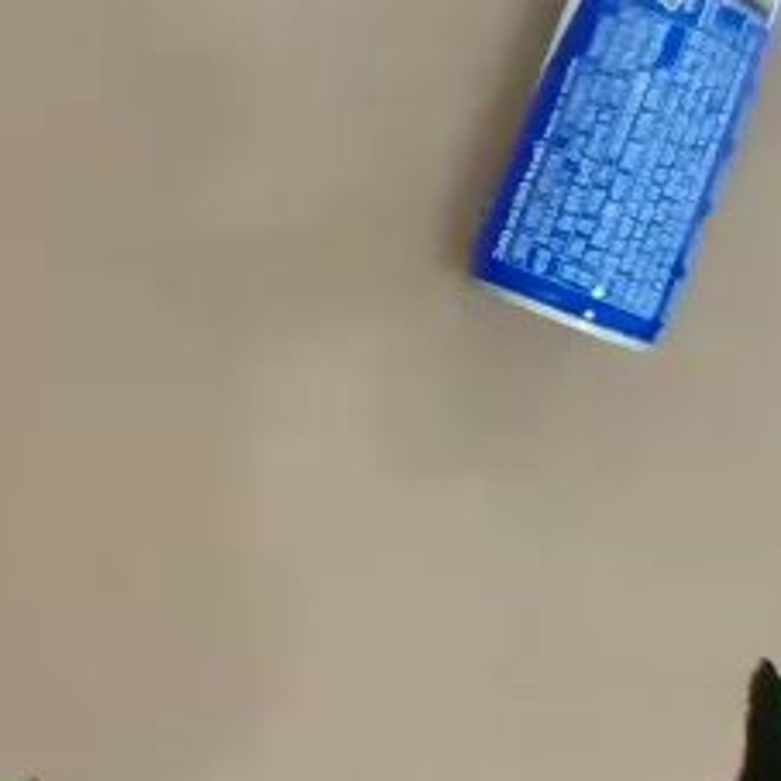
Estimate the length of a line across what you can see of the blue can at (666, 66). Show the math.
Real span ≈ 5.0 cm
Edges: (557, 27), (751, 98)
Apparent span = √((751 − 557)² + (98 − 27)²) = 207 px
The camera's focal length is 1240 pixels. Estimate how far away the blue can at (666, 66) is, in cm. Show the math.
Distance = focal length × real span / apparent span = 1240 × 5.0 / 207 = 30.0 cm
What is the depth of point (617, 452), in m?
0.361
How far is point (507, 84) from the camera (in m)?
0.317
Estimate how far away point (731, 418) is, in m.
0.371
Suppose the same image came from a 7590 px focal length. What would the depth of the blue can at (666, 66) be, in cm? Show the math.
Distance = focal length × real span / apparent span = 7590 × 5.0 / 207 = 183.3 cm
